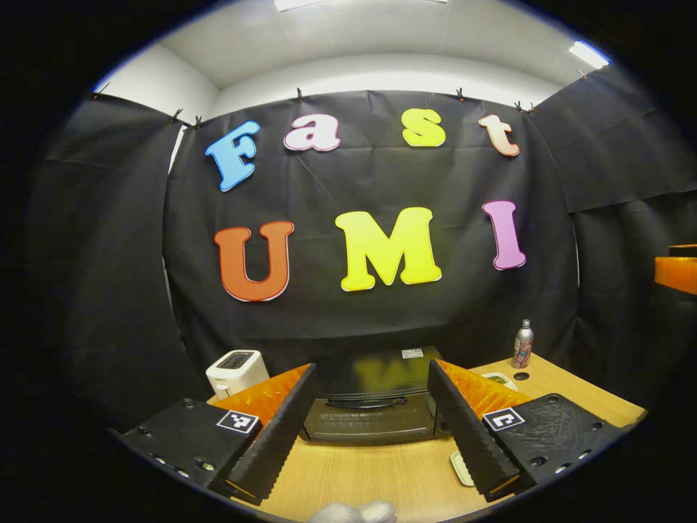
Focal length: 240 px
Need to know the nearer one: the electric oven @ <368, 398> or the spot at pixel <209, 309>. The electric oven @ <368, 398>.
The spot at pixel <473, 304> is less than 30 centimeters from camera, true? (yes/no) No.
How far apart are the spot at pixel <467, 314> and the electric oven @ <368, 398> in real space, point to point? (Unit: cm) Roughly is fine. Approximately 54 centimeters.
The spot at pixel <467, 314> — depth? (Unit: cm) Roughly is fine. Approximately 69 centimeters.
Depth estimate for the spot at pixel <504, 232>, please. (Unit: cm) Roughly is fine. Approximately 70 centimeters.
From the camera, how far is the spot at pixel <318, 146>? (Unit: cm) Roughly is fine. Approximately 76 centimeters.
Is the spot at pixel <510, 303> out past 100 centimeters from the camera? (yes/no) No.
